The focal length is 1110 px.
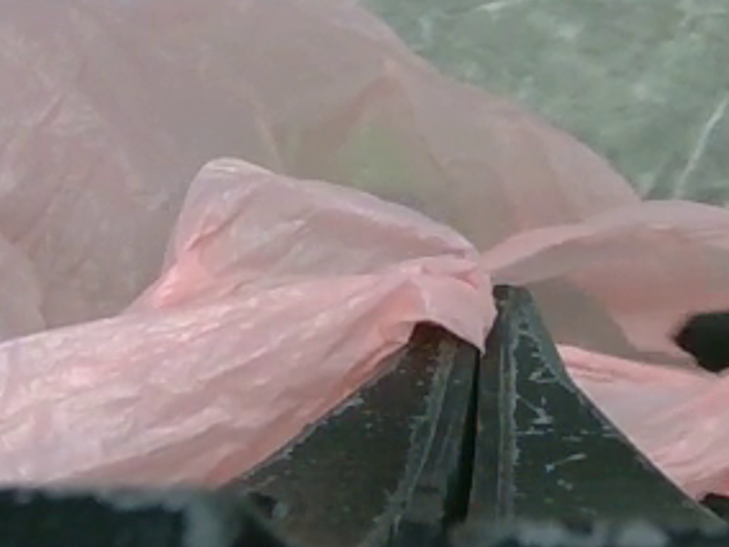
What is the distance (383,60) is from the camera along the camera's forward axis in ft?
1.29

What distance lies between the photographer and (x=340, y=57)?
1.280 feet

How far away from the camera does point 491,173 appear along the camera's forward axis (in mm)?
393

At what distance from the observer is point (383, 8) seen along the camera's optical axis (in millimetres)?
402

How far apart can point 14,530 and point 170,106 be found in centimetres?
34.9

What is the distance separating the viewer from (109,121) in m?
0.37

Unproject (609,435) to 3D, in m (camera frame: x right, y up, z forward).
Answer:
(0.021, -0.014, 0.093)

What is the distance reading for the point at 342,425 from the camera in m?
0.10

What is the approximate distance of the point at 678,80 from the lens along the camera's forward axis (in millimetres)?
426

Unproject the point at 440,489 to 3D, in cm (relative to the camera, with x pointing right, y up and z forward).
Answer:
(0.6, -1.6, 8.5)

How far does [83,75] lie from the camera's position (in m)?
0.37

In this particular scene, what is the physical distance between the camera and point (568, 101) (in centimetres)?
41.2

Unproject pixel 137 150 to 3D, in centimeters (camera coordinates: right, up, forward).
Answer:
(-7.1, 4.0, 37.0)
